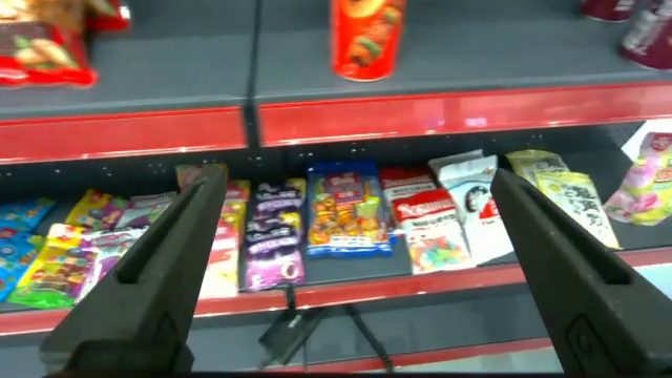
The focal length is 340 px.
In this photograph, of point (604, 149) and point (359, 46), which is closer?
point (359, 46)

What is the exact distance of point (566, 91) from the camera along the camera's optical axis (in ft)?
1.110

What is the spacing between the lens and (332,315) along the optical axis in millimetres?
1012

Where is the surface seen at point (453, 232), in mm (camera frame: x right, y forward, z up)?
(235, 690, -68)

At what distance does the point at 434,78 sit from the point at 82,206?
0.763m

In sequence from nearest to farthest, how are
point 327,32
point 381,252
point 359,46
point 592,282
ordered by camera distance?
point 592,282
point 359,46
point 327,32
point 381,252

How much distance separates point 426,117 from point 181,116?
23.6 centimetres

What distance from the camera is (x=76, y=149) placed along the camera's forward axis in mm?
324

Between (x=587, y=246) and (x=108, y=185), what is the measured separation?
3.013 ft

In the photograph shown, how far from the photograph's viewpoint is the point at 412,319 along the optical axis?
39.70 inches

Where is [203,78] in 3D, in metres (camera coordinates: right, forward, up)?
(-0.135, 0.348, 0.123)

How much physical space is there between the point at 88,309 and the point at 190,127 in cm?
28.3

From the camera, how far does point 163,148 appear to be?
0.332 metres

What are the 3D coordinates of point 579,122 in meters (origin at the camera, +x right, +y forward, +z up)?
(0.255, 0.357, 0.080)

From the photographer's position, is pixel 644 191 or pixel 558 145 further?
pixel 558 145

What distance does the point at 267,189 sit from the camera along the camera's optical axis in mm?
769

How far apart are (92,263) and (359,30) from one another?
663 millimetres

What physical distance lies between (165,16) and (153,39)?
0.067 metres

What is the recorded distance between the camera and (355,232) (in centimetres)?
68.0

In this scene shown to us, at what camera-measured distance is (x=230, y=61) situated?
1.217ft

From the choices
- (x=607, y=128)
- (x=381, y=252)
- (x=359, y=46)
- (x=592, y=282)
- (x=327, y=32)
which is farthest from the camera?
(x=607, y=128)

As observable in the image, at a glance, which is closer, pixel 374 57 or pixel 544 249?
pixel 544 249

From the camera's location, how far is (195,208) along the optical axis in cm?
10.3
